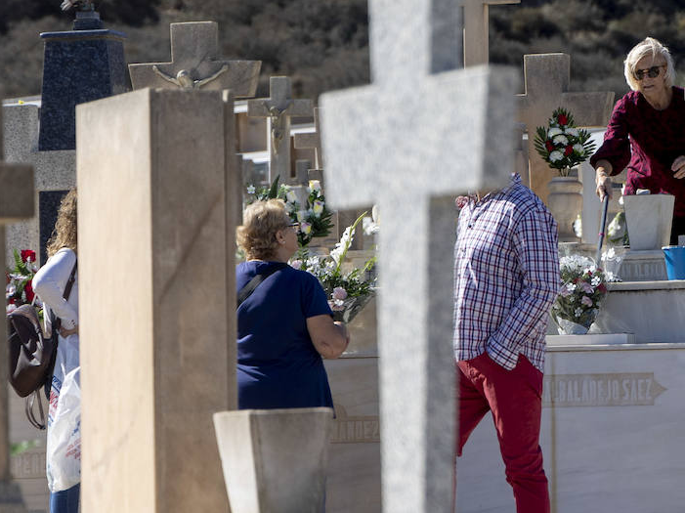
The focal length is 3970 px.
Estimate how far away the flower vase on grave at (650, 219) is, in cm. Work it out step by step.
Endpoints: (647, 193), (647, 251)
Actual span ≈ 27.5 cm
Span in pixels = 251 − 193 = 58 px
Distance = focal length × actual span ÷ span in pixels = 3970 × 27.5 ÷ 58 = 1882.3 cm
